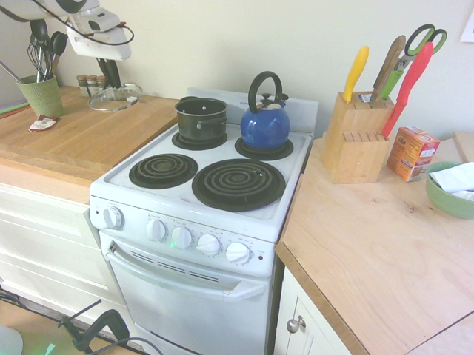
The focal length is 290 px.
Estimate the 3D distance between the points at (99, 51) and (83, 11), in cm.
10.4
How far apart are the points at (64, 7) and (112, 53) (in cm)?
16.0
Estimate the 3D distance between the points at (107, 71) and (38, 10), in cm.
22.7
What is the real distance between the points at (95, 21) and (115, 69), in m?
0.154
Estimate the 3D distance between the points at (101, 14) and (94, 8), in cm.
2.0
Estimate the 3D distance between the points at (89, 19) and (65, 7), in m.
0.090
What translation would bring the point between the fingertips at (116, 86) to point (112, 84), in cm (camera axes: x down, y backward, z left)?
-0.1, 1.1, 0.9
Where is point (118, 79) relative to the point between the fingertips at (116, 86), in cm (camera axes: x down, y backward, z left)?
-1.5, 1.6, -1.1
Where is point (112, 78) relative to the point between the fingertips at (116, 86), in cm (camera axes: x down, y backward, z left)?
-1.3, 3.4, -0.3
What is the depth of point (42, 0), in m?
0.615
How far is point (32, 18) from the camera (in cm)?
66.5
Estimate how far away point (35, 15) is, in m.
0.652
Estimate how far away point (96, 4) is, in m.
0.730
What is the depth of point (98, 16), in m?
0.726
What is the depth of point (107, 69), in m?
0.843
